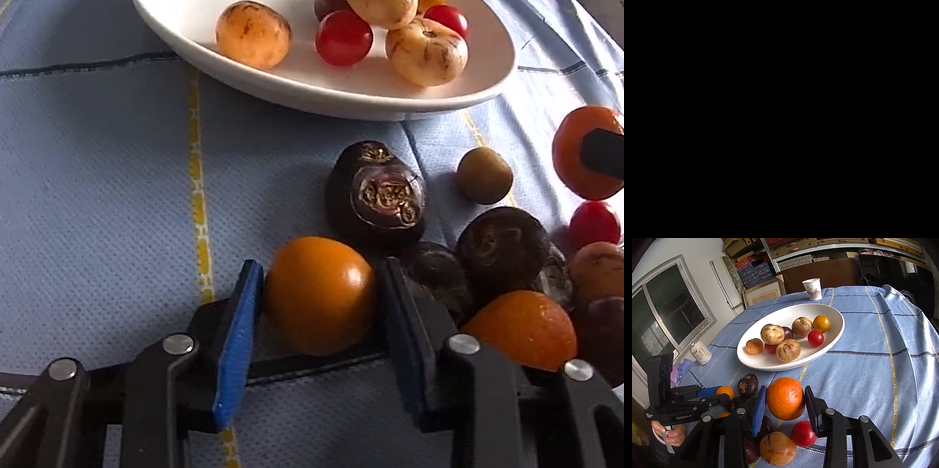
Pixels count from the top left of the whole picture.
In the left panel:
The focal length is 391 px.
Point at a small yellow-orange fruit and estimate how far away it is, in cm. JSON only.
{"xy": [319, 294], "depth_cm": 10.7}
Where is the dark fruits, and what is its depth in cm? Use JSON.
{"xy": [376, 197], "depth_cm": 14.9}
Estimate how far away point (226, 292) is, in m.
0.135
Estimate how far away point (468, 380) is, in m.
0.067
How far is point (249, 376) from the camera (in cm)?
11.8
